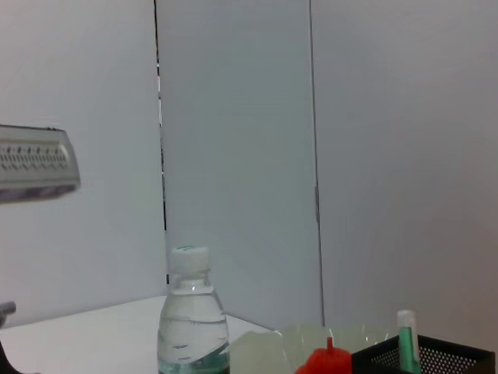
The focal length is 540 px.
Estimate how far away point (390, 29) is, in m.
0.61
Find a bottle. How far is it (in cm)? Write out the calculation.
Location: (188, 320)
Edges: (162, 310), (220, 310)
Apparent span = 220 − 162 = 58 px
Real span ≈ 5.0 cm
Depth = focal length × real span / apparent span = 540 × 5.0 / 58 = 46.6 cm
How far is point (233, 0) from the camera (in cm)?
84.3
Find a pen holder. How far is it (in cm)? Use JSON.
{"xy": [434, 359], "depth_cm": 42.1}
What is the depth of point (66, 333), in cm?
82.6
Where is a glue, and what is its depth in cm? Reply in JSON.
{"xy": [405, 335], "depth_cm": 42.0}
